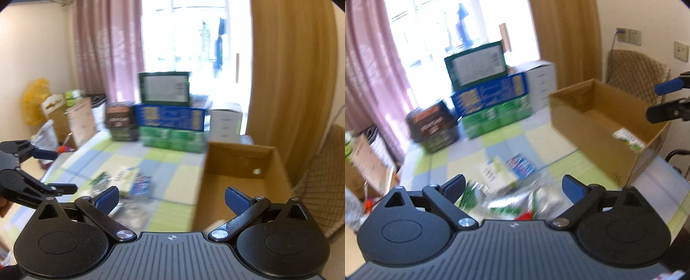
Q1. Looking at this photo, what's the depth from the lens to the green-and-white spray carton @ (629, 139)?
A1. ~38.8 centimeters

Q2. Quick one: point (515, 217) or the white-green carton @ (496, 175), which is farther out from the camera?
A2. the white-green carton @ (496, 175)

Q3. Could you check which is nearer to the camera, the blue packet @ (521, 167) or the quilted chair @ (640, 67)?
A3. the blue packet

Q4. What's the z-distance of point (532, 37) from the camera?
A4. ~69.0 centimeters

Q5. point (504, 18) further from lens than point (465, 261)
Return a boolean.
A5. true

